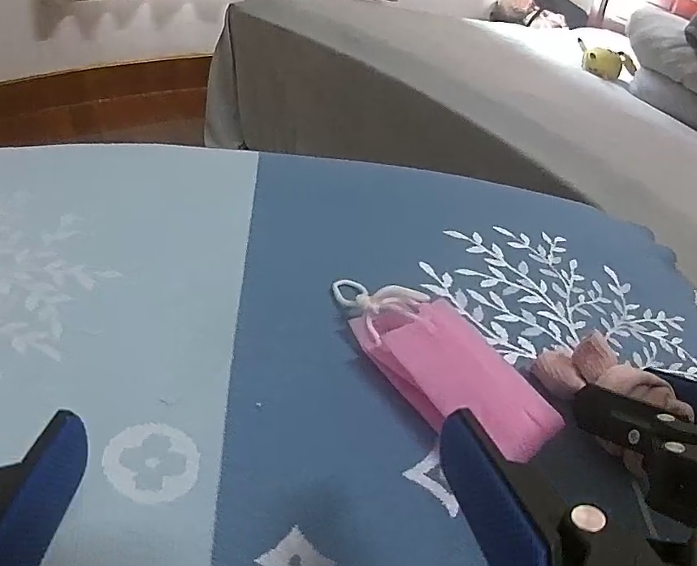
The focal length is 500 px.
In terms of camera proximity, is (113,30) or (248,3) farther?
(113,30)

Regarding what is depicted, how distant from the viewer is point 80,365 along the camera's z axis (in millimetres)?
174

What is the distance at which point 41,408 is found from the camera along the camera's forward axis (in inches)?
6.09

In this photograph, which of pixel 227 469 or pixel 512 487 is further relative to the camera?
pixel 227 469

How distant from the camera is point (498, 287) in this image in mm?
266

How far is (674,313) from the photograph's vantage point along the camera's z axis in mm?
282

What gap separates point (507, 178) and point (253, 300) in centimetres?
56.5

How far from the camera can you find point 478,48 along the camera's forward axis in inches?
45.49

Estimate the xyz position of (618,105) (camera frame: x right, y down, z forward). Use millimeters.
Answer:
(679, -425, 1044)

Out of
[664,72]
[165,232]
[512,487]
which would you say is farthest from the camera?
[664,72]

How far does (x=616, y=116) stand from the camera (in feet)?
3.044

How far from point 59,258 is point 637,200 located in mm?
644

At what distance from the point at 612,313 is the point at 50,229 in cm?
32.5

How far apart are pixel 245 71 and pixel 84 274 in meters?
1.291

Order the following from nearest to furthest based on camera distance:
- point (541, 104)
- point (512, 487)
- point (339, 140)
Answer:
point (512, 487) → point (541, 104) → point (339, 140)

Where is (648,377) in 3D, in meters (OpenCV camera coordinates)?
(0.126, 0.037, 0.177)

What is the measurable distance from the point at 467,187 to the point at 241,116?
1.223 meters

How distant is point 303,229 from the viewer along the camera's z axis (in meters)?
0.272

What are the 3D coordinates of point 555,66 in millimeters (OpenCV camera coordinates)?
(605, -599, 1235)

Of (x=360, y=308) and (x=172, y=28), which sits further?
(x=172, y=28)

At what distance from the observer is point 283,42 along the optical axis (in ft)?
3.763

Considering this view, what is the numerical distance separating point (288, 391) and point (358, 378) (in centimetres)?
2.9

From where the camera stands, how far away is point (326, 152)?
1.093m
